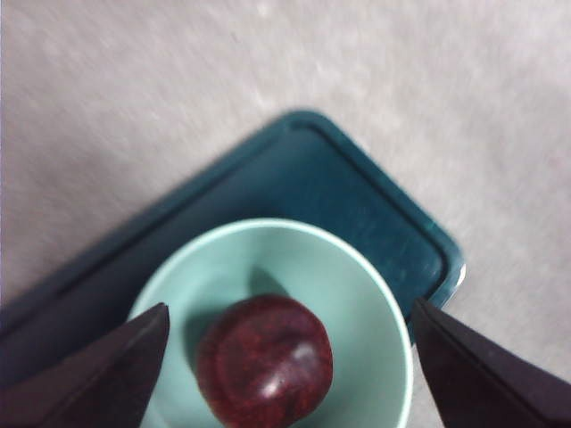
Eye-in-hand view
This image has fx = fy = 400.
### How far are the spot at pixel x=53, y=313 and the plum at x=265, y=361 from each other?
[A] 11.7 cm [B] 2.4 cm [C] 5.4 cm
[A] 11.7 cm

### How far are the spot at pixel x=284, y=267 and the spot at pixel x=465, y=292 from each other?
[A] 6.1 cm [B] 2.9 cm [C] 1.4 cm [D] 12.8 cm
[D] 12.8 cm

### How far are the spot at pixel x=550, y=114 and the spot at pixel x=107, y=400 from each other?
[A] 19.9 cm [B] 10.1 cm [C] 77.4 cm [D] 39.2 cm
[D] 39.2 cm

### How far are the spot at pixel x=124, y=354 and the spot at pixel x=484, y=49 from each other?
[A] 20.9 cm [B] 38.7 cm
[B] 38.7 cm

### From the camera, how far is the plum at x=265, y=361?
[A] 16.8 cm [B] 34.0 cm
[A] 16.8 cm

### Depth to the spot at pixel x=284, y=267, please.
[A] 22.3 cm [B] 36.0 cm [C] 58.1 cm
[A] 22.3 cm

